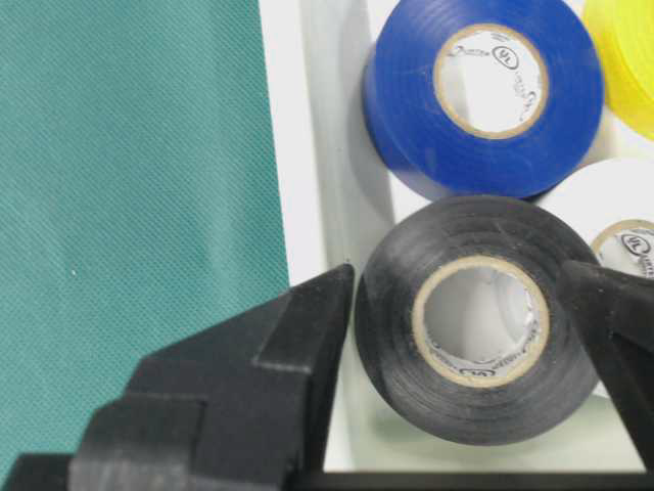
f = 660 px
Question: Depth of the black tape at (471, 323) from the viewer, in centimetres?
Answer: 21.3 cm.

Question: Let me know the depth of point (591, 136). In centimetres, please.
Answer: 21.7 cm.

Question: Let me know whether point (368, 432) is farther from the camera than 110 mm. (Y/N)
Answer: Y.

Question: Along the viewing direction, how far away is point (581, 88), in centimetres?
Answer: 22.0 cm.

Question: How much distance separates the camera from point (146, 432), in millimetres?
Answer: 75 mm.

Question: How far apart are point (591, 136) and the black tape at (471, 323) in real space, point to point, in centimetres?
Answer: 7.3 cm.

